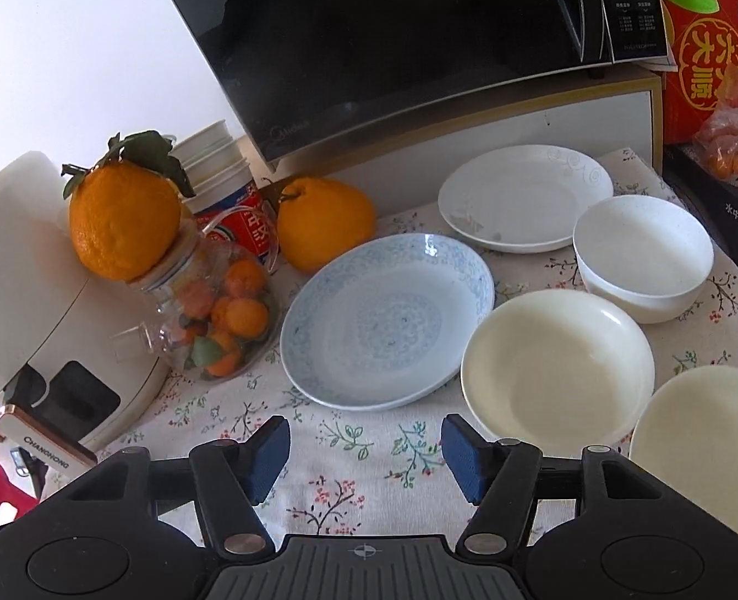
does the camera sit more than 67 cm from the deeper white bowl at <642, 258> No.
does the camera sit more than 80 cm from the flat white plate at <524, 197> No.
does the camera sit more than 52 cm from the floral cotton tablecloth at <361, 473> No.
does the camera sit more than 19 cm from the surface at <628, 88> Yes.
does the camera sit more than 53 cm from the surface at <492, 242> No.
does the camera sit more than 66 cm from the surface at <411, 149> No.
